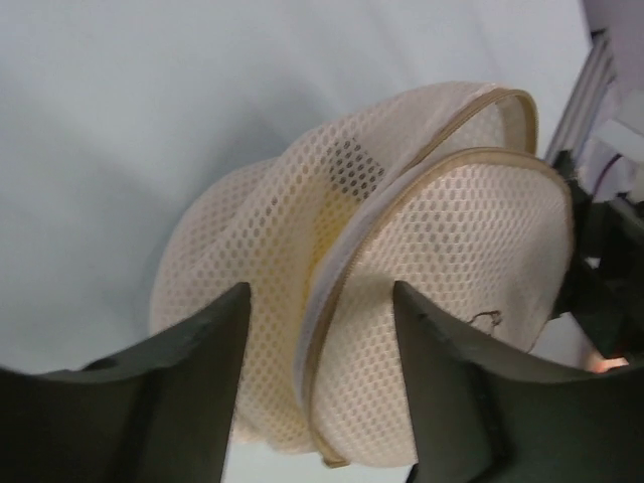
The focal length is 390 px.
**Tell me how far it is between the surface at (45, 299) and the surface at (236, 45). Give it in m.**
About 0.144 m.

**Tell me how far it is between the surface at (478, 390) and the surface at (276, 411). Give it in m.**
About 0.109 m.

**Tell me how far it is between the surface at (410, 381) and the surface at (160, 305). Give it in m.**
About 0.103 m.

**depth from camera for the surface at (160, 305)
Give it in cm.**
Roughly 16.1 cm from the viewpoint.

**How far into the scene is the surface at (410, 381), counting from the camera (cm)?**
12.1 cm, roughly.

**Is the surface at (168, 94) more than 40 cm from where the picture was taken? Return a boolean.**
false

